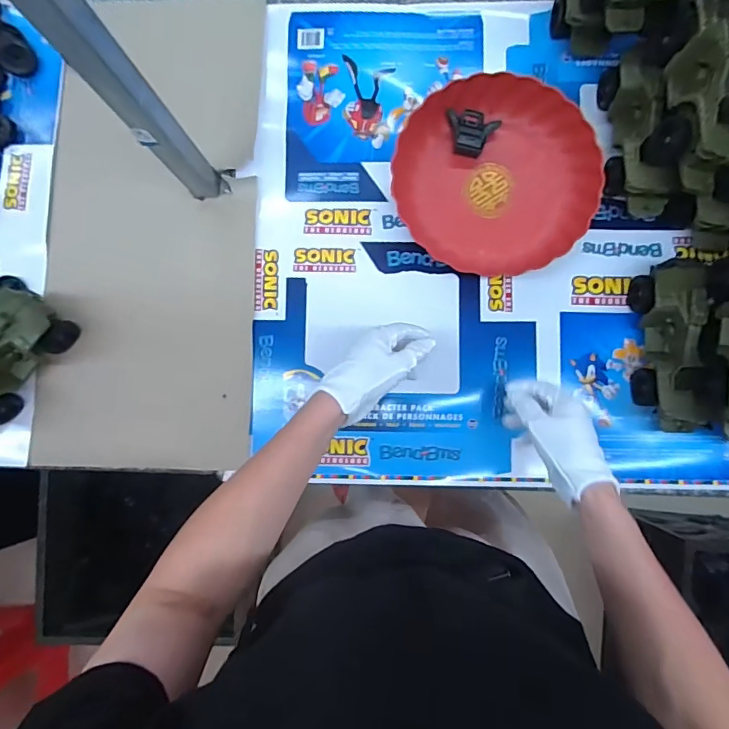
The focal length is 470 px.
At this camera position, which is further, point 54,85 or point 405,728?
point 54,85

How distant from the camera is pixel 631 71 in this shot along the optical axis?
535 mm

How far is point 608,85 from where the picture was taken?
568 mm

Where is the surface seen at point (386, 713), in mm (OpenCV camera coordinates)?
(17, 263, 351)

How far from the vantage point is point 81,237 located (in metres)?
0.659

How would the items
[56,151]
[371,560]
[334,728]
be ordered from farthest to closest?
[56,151]
[371,560]
[334,728]

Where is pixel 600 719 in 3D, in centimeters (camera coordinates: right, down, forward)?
(15.7, 23.5, 30.4)

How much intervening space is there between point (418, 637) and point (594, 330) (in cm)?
40.6

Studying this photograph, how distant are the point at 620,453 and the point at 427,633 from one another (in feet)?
1.104

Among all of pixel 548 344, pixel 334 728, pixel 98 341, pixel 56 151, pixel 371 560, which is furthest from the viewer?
pixel 98 341

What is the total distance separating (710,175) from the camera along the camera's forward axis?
18.85 inches

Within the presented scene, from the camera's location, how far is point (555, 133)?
571 mm

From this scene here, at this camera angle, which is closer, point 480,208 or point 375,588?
point 375,588

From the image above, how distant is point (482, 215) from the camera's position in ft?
1.947

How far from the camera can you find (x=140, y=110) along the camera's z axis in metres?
0.448

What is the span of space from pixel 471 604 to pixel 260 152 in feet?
1.873

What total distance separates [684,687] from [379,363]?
340 mm

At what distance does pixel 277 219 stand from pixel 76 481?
785 mm

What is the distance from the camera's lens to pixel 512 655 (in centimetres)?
34.7

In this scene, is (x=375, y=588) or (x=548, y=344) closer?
(x=375, y=588)

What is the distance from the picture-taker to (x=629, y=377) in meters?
0.569

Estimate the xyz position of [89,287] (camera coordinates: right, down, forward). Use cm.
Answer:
(-38.9, -10.9, 68.3)

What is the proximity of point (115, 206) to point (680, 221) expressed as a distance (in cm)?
73.4
